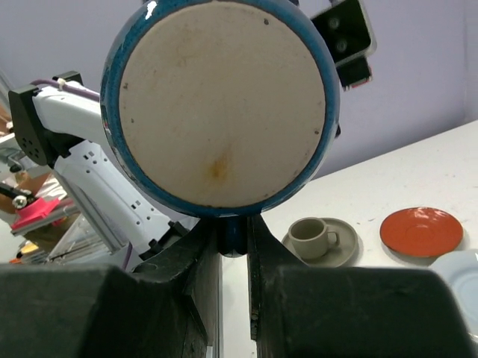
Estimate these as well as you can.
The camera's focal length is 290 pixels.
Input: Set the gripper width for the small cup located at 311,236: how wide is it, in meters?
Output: 0.070
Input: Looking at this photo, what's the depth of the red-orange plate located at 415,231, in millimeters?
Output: 483
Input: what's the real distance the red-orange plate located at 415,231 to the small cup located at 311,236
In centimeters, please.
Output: 17.1
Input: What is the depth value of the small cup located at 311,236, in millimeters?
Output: 530
